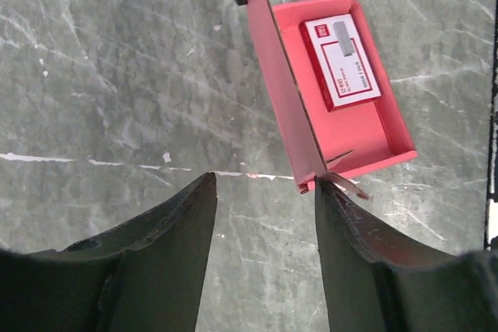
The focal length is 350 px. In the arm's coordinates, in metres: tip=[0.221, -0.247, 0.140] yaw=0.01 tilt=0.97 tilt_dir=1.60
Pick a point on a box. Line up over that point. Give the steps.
Box: at (343, 143)
Spot straight below the gripper: (277, 175)
Gap right in the image ≈ 0.050 m
Gap up in the image ≈ 0.024 m
Image right, in the arm's axes = (cos(yaw), sin(yaw)) = (cos(0.01), sin(0.01)) = (1.000, 0.010)
Image up, in the arm's axes = (-sin(yaw), cos(yaw)) = (-0.010, 1.000)
Move = gap right × image right + gap up × image up = 0.050 × (1.000, 0.010) + 0.024 × (-0.010, 1.000) = (0.050, 0.025) m
Target = tip + move = (0.221, -0.247) + (0.050, 0.025) = (0.271, -0.222) m
Length of the move = √(0.050² + 0.025²) = 0.056 m
Lined up to begin with (within 0.02 m)? 0.056 ≥ 0.02, so no
